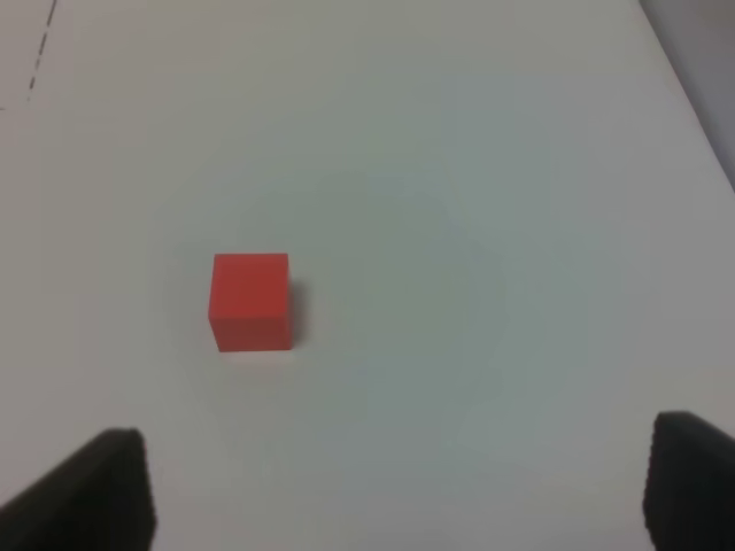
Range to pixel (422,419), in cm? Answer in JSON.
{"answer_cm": 37.8}

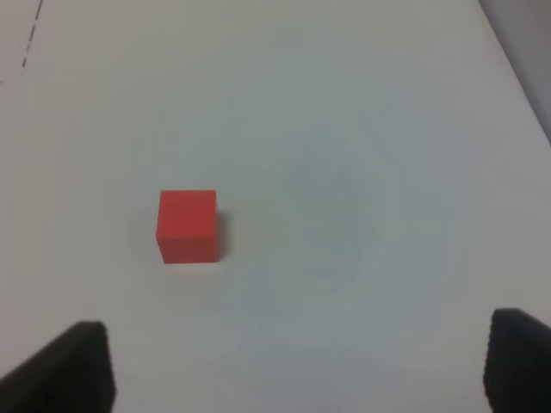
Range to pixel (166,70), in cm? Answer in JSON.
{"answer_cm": 52.2}

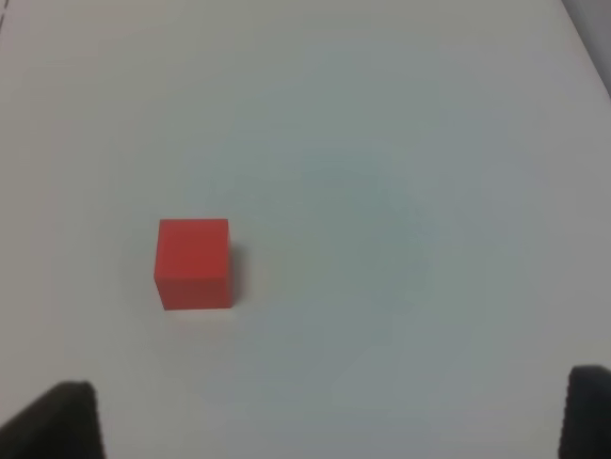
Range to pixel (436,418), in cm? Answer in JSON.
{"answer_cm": 36.4}

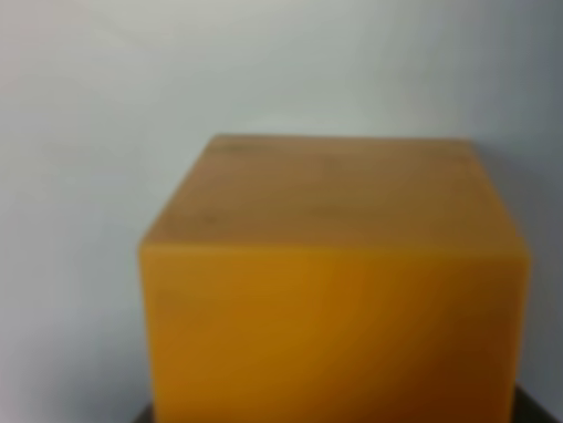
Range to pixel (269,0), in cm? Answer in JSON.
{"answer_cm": 10.2}

